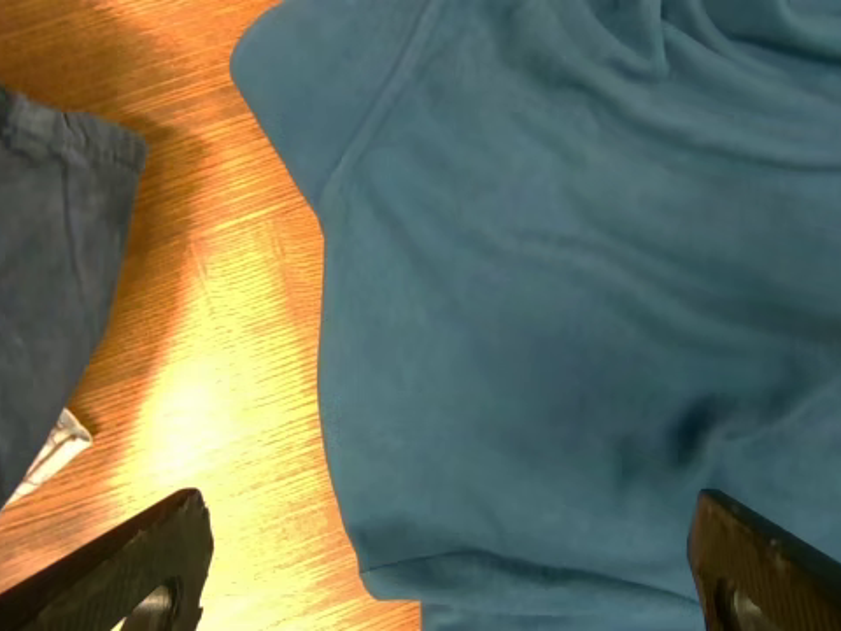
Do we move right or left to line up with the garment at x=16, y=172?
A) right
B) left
B
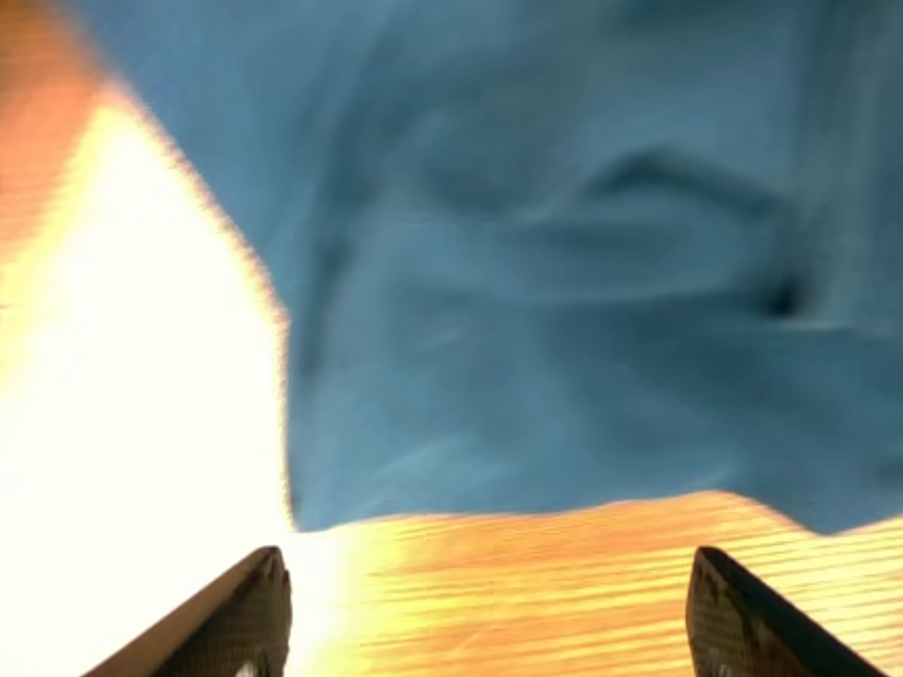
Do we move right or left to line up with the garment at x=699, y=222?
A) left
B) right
B
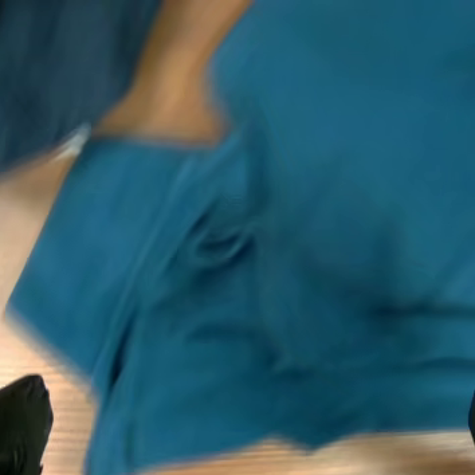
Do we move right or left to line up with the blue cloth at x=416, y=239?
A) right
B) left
A
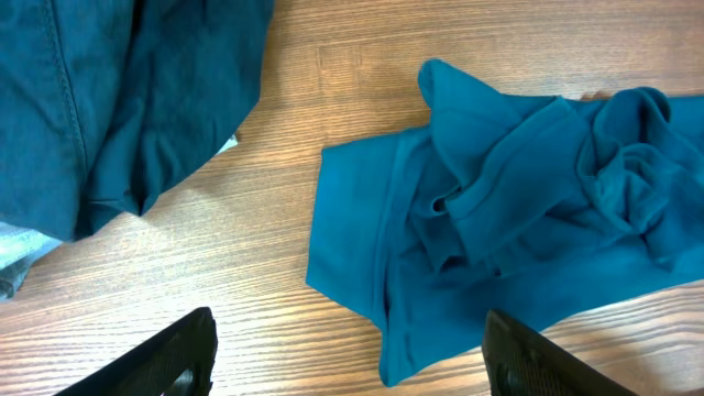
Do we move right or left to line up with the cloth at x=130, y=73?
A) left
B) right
A
